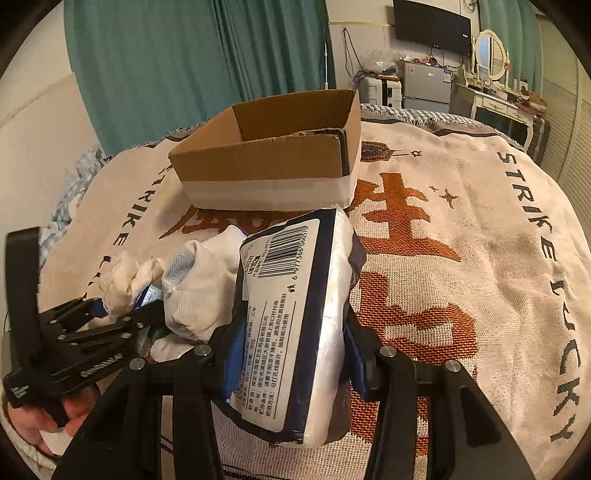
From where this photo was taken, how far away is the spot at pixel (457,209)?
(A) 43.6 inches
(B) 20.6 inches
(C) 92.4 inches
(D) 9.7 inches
D
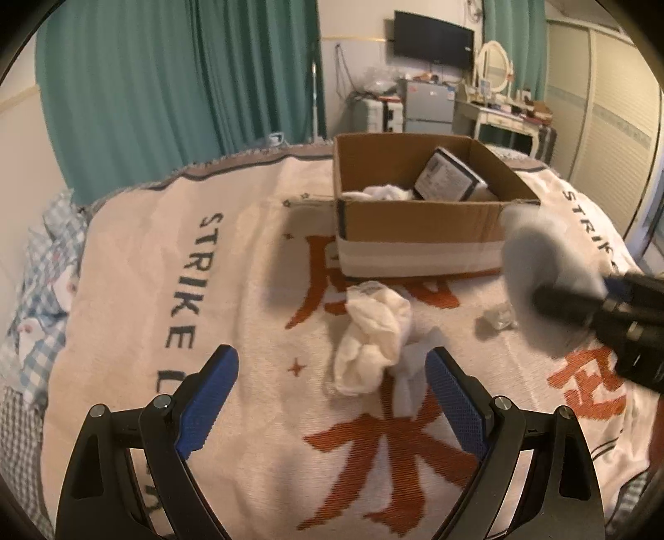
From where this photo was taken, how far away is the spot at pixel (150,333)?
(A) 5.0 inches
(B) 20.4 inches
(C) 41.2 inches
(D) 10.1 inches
D
